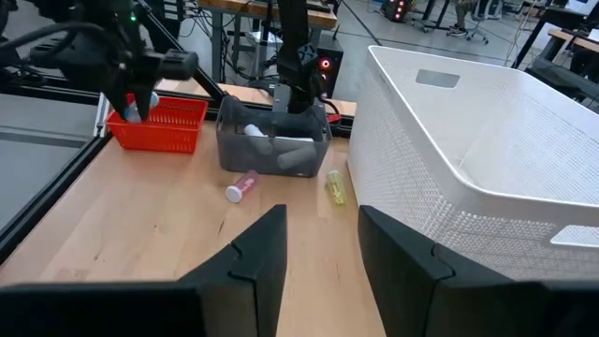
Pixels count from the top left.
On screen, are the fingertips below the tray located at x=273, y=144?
Yes.

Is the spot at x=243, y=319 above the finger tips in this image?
No.

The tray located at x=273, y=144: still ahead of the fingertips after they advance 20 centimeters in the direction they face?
Yes.

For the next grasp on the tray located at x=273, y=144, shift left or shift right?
Left.

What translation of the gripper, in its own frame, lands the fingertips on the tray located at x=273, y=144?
Left: 5.1 centimeters; down: 7.9 centimeters; forward: 36.9 centimeters.

